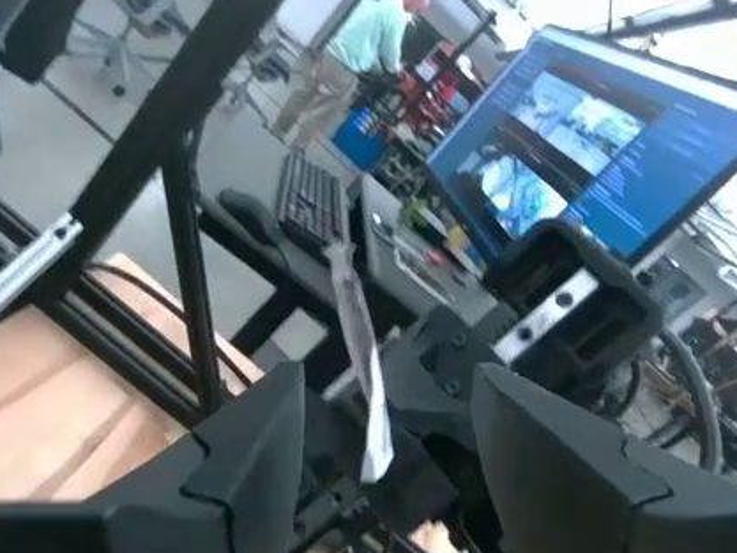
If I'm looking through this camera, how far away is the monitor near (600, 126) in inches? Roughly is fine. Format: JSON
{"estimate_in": 38}

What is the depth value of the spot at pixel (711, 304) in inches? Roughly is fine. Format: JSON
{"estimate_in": 158}

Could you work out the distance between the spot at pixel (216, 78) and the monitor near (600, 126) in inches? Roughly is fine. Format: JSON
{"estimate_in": 28}

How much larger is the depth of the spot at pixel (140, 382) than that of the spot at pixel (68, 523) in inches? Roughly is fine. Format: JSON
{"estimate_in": 21}

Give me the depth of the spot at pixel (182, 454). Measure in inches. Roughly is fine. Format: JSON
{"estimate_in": 3}

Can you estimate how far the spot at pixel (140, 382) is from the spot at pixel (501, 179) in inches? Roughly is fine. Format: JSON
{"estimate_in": 31}

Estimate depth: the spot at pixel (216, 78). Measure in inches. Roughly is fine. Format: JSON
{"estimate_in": 18}

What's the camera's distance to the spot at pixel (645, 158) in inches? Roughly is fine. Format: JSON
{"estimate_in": 33}

